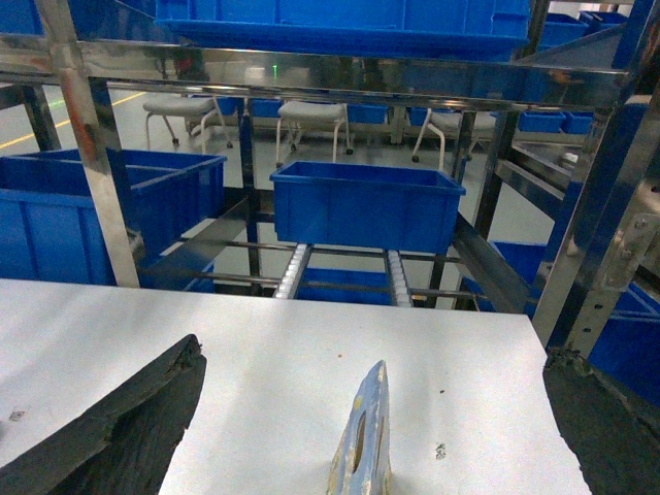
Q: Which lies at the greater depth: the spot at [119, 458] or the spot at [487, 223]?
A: the spot at [487, 223]
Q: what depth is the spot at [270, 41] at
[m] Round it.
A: 0.47 meters
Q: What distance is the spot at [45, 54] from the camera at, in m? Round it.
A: 0.47 meters
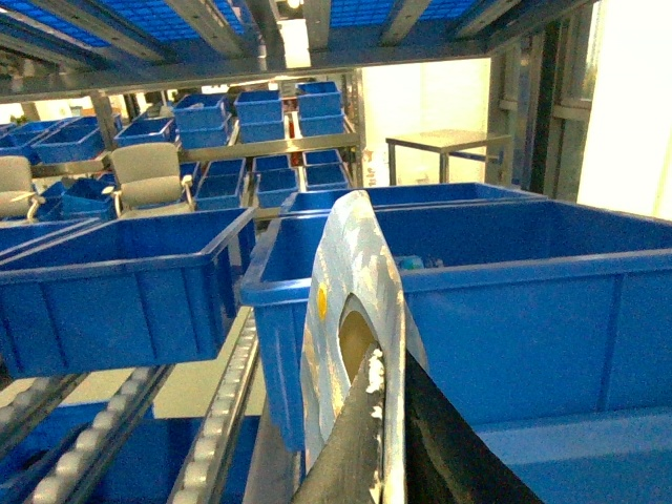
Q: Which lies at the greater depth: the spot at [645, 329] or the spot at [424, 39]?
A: the spot at [424, 39]
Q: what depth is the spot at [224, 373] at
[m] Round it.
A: 0.61 meters
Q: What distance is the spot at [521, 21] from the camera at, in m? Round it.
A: 0.76 meters
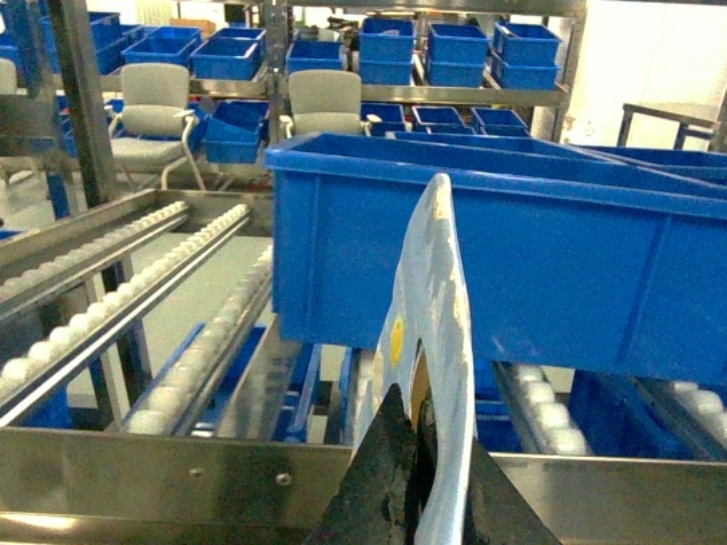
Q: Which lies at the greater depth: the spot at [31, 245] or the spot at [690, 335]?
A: the spot at [31, 245]
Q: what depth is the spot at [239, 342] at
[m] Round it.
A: 0.60 meters
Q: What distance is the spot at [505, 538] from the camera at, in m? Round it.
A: 0.06 meters
